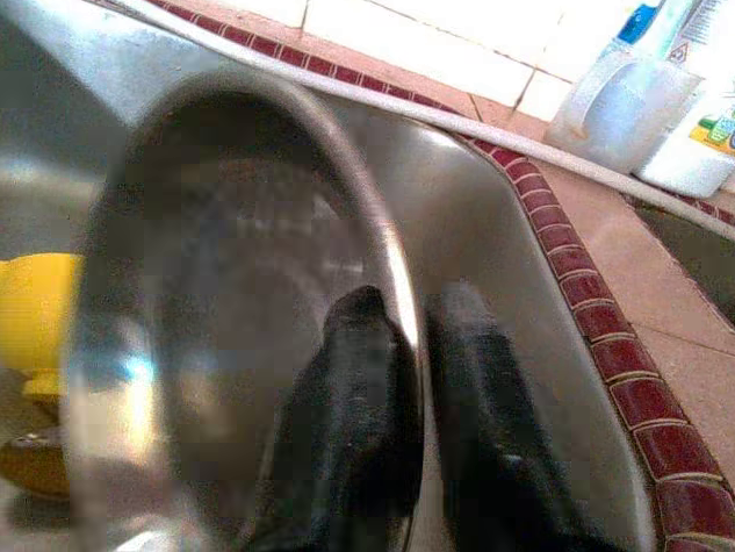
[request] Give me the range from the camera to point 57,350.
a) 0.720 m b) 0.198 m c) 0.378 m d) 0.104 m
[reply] b) 0.198 m
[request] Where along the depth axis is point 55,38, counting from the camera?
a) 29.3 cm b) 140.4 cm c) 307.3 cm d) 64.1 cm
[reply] a) 29.3 cm
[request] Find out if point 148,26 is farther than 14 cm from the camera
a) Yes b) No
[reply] a) Yes
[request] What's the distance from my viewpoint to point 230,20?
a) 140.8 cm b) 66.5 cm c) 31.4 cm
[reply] c) 31.4 cm
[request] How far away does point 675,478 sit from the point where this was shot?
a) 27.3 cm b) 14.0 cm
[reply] b) 14.0 cm
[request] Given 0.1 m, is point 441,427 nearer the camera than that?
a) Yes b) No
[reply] a) Yes
